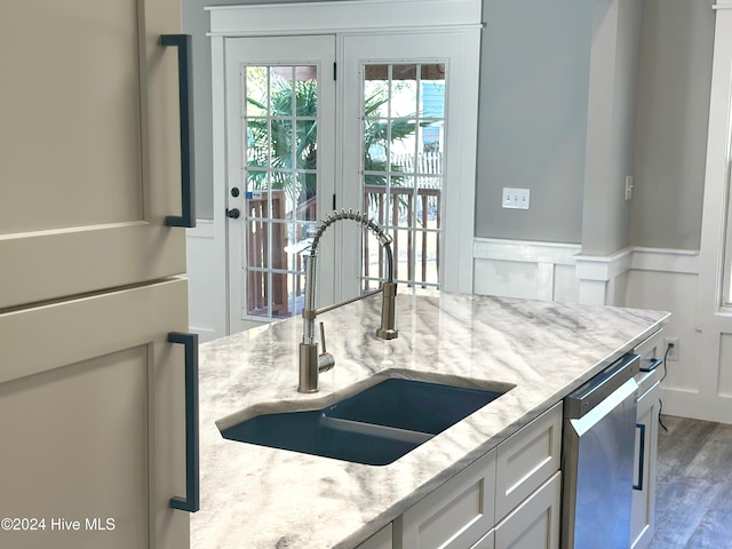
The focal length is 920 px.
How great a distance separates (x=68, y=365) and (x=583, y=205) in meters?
4.19

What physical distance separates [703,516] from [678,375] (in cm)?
153

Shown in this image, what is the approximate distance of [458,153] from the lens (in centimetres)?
539

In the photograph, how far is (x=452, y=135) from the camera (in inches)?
212

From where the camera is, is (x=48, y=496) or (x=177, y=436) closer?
(x=48, y=496)

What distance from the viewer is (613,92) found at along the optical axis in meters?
4.66

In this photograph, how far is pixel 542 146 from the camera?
5188 millimetres

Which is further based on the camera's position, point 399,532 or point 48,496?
point 399,532

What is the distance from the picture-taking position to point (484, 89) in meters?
5.28

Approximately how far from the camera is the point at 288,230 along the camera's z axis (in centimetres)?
598

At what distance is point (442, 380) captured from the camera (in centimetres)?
234

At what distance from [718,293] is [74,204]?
4.70 metres

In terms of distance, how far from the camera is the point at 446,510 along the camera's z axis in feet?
5.61

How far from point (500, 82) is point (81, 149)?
458cm

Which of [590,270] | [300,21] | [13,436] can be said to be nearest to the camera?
[13,436]

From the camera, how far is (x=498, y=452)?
6.26ft

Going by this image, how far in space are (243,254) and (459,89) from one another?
184cm

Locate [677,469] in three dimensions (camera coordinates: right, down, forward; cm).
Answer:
(146, 91, 429)

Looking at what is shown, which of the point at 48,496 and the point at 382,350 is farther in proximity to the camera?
the point at 382,350

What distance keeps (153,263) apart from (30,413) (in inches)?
8.5

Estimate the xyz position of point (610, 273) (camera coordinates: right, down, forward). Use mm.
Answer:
(1275, -3, 4777)

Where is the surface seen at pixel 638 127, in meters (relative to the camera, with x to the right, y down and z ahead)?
(1.54, -0.83, 5.16)

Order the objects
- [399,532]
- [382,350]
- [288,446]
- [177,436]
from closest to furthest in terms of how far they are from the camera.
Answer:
1. [177,436]
2. [399,532]
3. [288,446]
4. [382,350]
